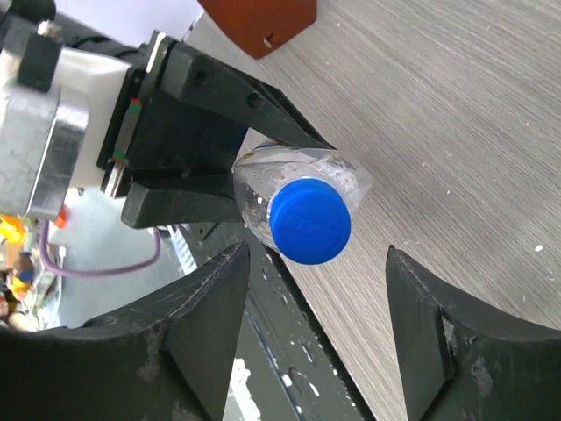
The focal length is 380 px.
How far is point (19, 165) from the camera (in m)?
0.117
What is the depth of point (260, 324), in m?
0.410
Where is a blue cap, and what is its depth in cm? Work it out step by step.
Location: (308, 215)
Endpoints: (292, 183), (326, 260)
Span in pixels = sqrt((326 - 292)^2 + (260 - 183)^2) = 84 px
Physical span ≈ 3.2 cm
Distance from the camera = focal length * physical span / span in pixels = 380 * 3.2 / 84 = 14.5 cm
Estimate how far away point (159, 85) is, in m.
0.163
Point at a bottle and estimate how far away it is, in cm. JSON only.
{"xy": [301, 186], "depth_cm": 13.9}
